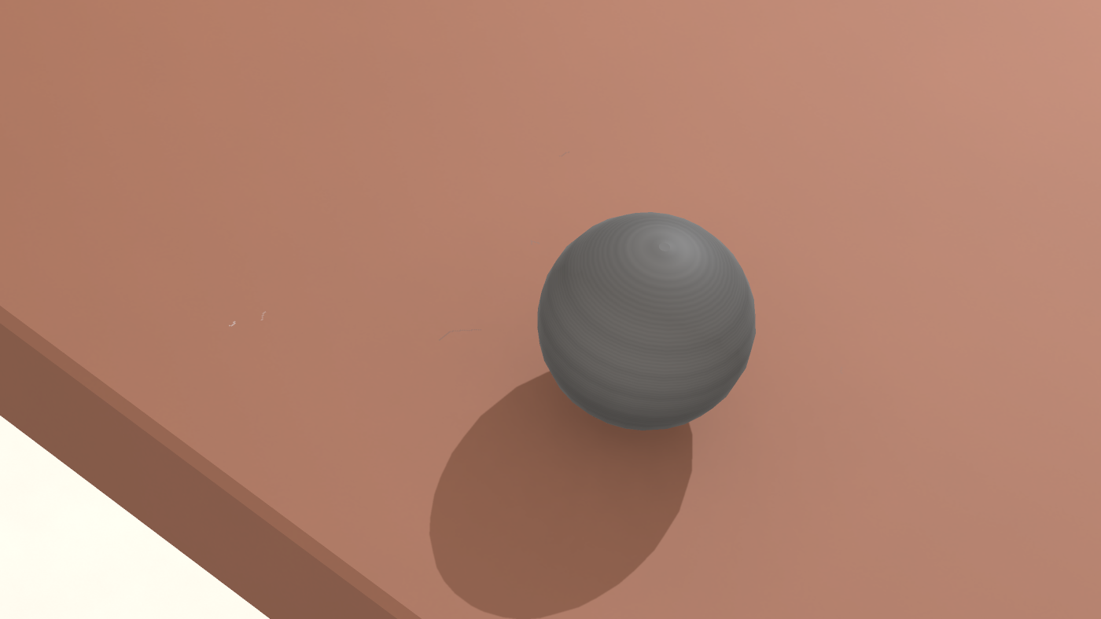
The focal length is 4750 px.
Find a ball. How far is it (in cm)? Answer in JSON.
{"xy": [646, 321], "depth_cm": 91.0}
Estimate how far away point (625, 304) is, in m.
0.910
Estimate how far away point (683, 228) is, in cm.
92.2
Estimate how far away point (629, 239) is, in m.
0.917
